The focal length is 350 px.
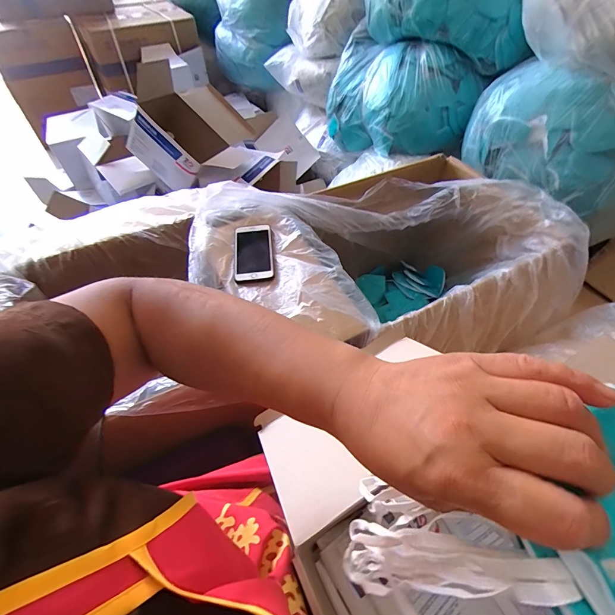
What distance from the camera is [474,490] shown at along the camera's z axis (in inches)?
5.74

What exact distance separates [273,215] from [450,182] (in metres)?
0.500

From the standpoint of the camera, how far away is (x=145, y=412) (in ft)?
1.764

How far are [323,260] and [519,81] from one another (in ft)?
2.855

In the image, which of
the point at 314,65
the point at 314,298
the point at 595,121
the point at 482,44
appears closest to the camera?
the point at 314,298

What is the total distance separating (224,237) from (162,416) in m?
0.387

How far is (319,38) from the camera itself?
59.11 inches

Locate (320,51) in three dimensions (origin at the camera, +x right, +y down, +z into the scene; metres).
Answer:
(0.057, -1.138, 1.535)

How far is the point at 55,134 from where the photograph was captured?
155.7cm

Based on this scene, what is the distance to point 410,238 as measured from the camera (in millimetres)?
1196

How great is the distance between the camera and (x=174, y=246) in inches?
31.88

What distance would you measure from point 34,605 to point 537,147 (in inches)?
50.33

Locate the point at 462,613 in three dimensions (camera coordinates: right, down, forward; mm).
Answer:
(154, 305, 344)

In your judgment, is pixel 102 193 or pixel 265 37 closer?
pixel 102 193

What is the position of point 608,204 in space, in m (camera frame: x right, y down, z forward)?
(0.854, -0.292, 0.978)

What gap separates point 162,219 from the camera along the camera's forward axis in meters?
0.814

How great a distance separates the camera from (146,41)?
1.895 m

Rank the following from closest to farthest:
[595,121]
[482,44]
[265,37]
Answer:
1. [595,121]
2. [482,44]
3. [265,37]

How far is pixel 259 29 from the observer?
67.01 inches

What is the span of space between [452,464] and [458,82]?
147.4cm

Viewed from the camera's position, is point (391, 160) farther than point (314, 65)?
No

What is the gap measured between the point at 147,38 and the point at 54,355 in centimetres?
233.2

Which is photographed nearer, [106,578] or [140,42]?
[106,578]
